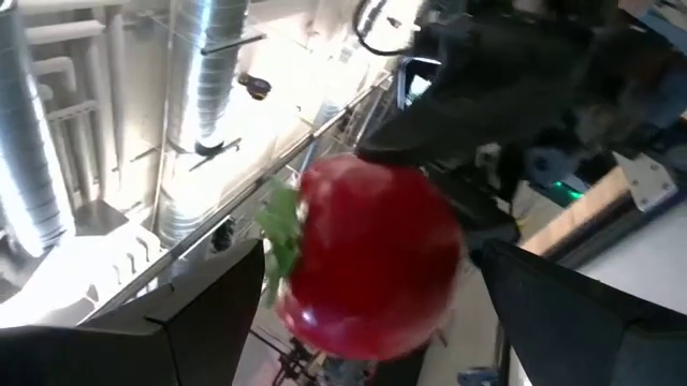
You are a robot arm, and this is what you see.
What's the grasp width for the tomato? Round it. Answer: 2 inches
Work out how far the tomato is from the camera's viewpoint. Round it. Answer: Depth: 3 inches.
